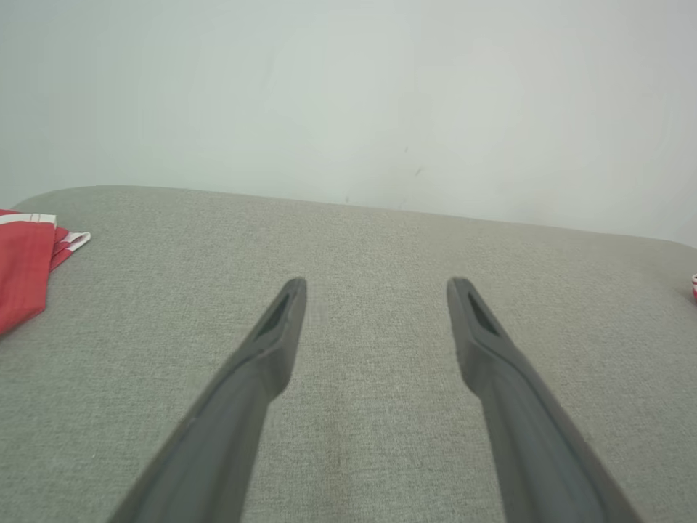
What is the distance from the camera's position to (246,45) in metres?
0.50

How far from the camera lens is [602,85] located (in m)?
0.57

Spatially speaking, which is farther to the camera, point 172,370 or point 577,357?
point 577,357

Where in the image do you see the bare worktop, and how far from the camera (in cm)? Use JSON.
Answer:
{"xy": [375, 240], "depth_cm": 38.2}

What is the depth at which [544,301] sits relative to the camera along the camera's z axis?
1.085ft

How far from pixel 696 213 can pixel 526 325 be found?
818mm

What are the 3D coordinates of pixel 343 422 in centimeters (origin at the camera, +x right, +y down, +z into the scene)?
(-0.3, 9.5, 21.3)

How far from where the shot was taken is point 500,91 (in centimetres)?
56.1

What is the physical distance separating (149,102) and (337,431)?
550 mm

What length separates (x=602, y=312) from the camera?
0.33 m

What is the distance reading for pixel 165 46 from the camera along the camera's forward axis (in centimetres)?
49.4

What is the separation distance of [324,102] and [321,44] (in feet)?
0.26

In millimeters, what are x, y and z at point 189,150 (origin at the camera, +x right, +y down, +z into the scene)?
(-255, -179, 577)

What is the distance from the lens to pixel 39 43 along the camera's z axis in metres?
0.48

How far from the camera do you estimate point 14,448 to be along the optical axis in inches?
7.27

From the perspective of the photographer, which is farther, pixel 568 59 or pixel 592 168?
pixel 592 168

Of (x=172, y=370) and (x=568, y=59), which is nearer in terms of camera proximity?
(x=172, y=370)

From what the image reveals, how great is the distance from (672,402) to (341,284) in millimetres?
284
